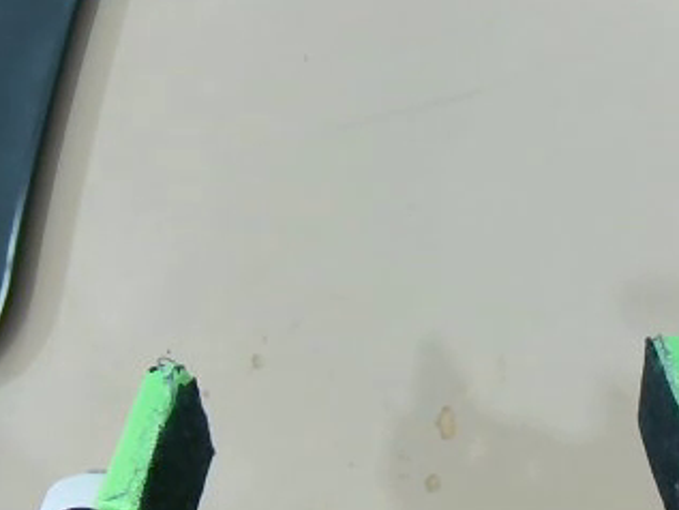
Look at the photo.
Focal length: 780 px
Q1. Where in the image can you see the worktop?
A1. (504, 78)

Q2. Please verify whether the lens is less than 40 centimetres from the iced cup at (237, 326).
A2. I can't find the iced cup in this picture.

